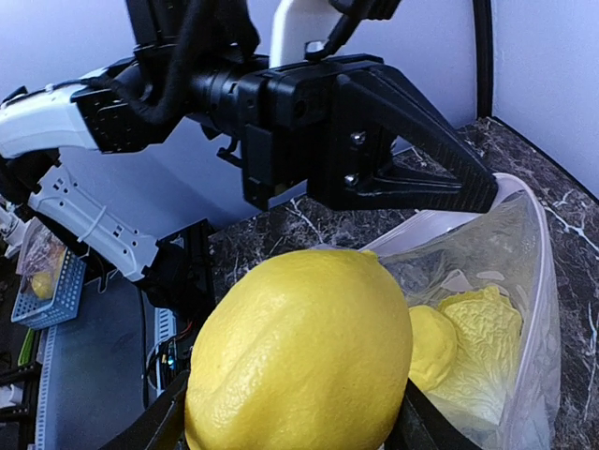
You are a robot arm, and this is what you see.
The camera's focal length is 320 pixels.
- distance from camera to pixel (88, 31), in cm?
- Approx. 38.5 cm.
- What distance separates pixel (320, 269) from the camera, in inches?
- Approx. 3.3 in.
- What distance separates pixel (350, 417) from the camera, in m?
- Approx. 0.066 m.
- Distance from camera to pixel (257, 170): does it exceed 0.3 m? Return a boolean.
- False
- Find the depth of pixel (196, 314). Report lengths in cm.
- Approx. 50.9 cm.
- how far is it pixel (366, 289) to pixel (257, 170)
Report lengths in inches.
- Approx. 3.0 in.
